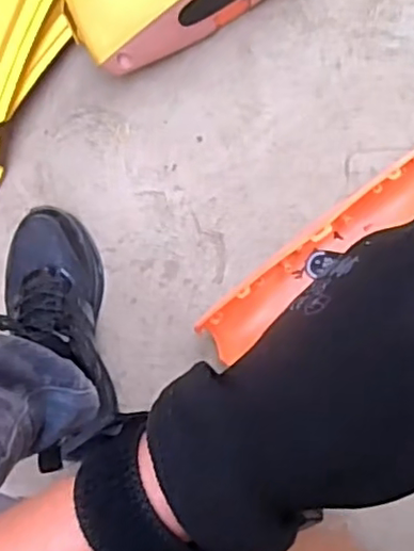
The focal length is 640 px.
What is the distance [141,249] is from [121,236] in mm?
28

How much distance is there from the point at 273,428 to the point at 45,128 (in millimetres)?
645

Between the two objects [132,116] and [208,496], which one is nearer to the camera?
[208,496]

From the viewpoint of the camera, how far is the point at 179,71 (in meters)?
0.745

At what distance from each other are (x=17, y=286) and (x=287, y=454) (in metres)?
0.567

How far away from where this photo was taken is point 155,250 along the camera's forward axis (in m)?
0.733

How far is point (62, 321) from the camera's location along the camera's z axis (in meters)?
0.623

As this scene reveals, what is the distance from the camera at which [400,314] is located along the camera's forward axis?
17.8 centimetres

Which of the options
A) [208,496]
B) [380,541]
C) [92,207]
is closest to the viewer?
[208,496]

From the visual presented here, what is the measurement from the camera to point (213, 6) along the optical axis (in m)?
0.668

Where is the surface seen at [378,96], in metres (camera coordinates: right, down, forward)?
(0.195, -0.205, 0.722)

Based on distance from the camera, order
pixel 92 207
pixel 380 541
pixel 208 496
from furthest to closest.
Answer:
pixel 92 207
pixel 380 541
pixel 208 496

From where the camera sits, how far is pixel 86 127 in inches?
29.45

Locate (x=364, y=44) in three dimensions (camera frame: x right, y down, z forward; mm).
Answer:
(181, -266, 728)

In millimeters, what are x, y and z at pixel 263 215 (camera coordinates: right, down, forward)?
(64, -68, 726)

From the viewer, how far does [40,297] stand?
0.655m

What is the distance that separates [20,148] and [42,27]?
13.9cm

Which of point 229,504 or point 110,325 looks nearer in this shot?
point 229,504

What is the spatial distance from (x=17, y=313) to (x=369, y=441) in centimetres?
54.2

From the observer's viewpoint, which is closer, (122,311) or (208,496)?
(208,496)

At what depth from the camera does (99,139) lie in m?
0.746

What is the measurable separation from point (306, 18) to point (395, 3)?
10.4 cm

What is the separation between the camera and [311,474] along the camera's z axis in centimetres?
17.5
